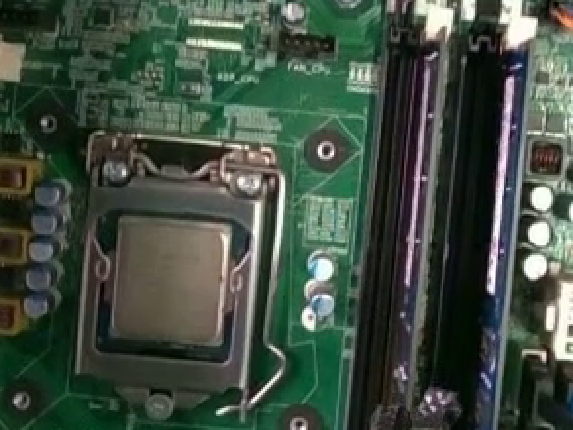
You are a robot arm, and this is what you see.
How far back from the lens is the motherboard located at (110, 224)? In centimeters, please. Answer in a sentence.
The camera sees the motherboard located at (110, 224) at a depth of 20.5 cm.
How wide is the CPU socket located at (183, 218), so I know how far to open the claw? In centimeters, please. Answer in a sentence.
From the image, the width of the CPU socket located at (183, 218) is estimated at 4.9 cm.
How long does the CPU socket located at (183, 218) measure from end to end? In centimeters, please. Answer in a sentence.
Taking its longest dimension, the CPU socket located at (183, 218) measures about 7.1 cm.
